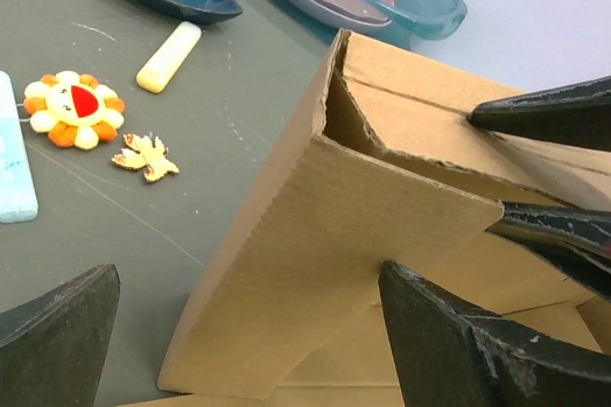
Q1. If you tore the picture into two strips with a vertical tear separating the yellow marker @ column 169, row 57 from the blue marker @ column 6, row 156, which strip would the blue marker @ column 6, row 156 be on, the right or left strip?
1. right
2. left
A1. 2.

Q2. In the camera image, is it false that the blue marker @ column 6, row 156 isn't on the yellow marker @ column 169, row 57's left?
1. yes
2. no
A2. 1.

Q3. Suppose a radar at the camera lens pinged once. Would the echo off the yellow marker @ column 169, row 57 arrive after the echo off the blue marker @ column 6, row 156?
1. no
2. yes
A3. 2.

